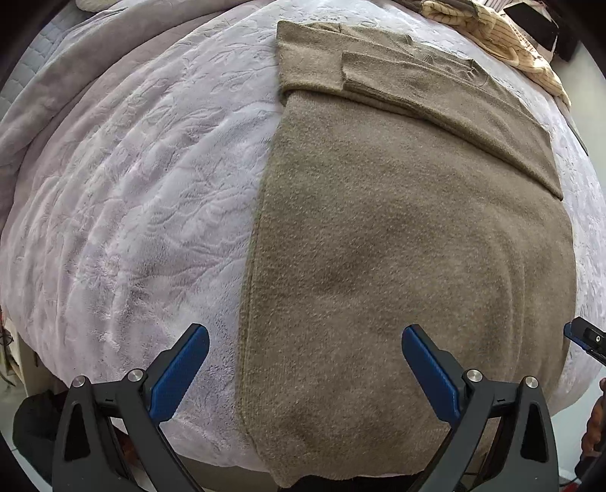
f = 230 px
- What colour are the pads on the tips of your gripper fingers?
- The pads on my gripper fingers are blue.
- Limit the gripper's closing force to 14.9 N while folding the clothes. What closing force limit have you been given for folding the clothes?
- My closing force is limited to 14.9 N.
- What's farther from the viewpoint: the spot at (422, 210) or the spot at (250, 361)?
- the spot at (422, 210)
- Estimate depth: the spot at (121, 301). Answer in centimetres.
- 13.8 centimeters
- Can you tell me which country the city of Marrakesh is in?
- Marrakesh is in Morocco.
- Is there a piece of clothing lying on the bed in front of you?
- Yes, there is.
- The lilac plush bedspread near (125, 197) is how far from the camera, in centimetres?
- 15.8 centimeters
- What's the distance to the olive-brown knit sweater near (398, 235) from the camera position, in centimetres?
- 15.8 centimeters
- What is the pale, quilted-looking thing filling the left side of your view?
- A plush bedspread.
